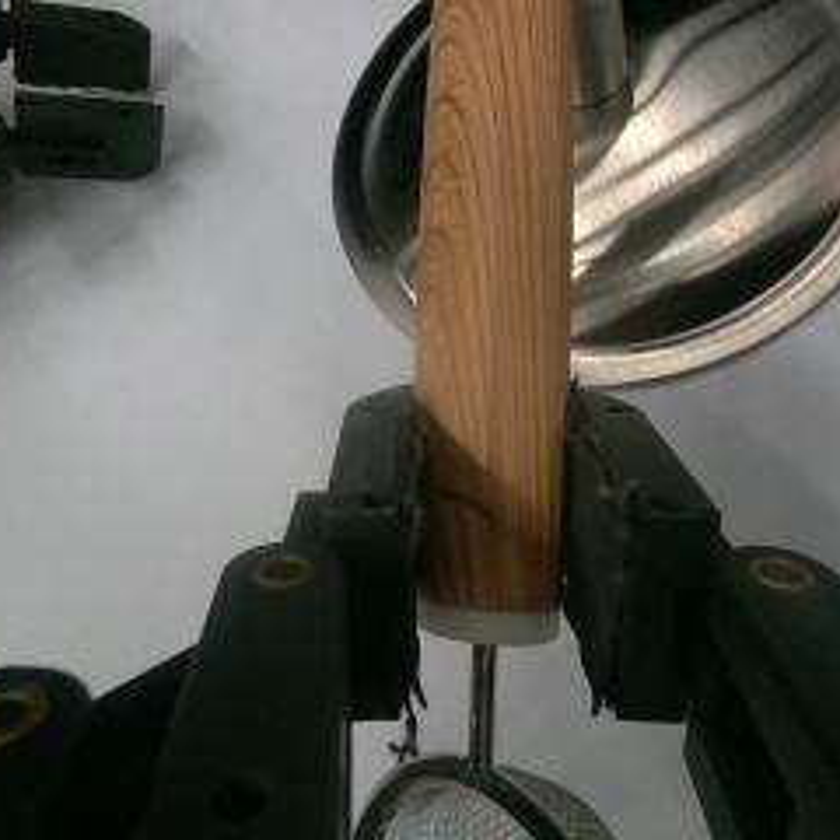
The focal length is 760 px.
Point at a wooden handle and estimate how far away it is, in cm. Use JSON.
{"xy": [498, 131], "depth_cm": 9.7}
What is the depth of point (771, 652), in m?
0.061
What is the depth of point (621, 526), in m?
0.076
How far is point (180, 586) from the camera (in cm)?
20.0
